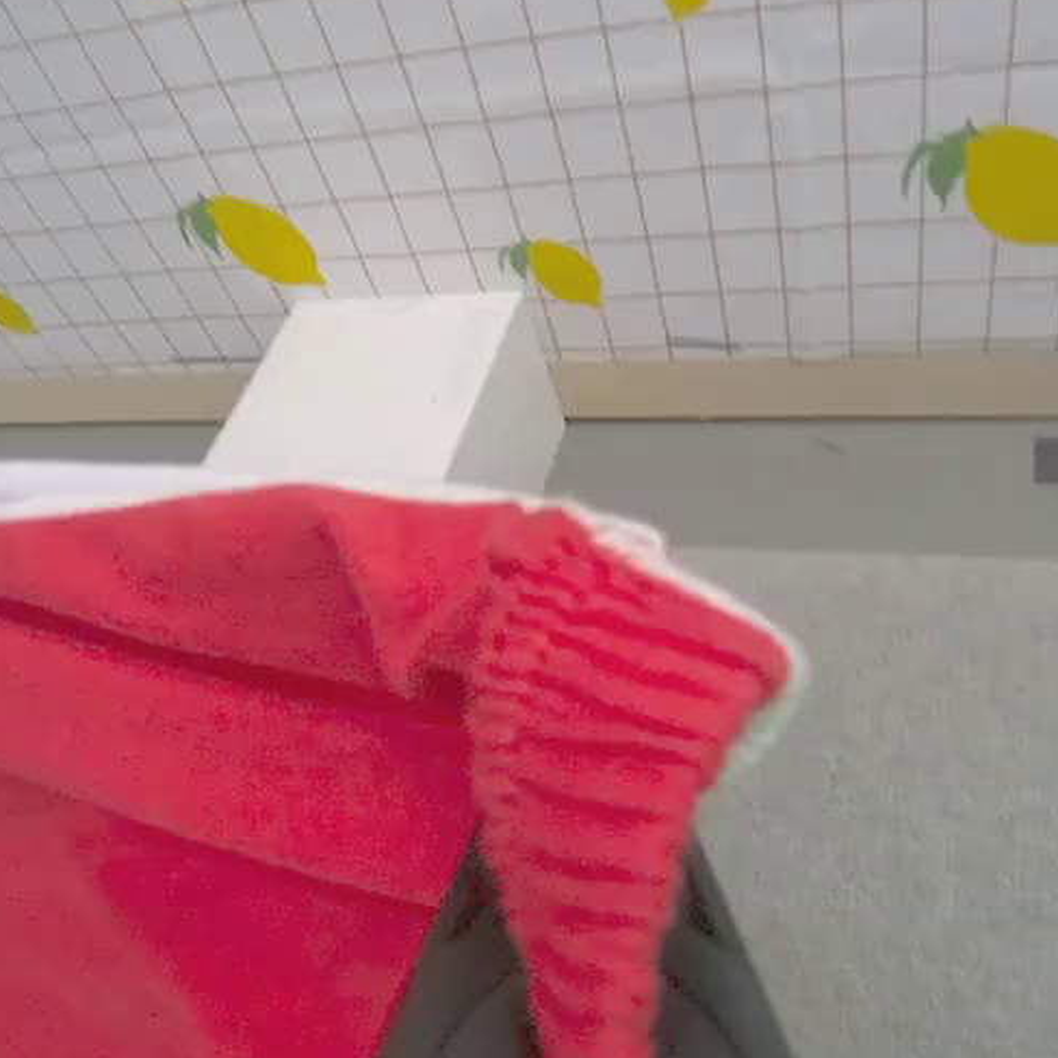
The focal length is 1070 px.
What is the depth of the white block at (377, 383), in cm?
81.7
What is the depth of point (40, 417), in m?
1.068
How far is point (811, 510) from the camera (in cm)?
74.7
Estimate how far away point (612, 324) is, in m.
0.786
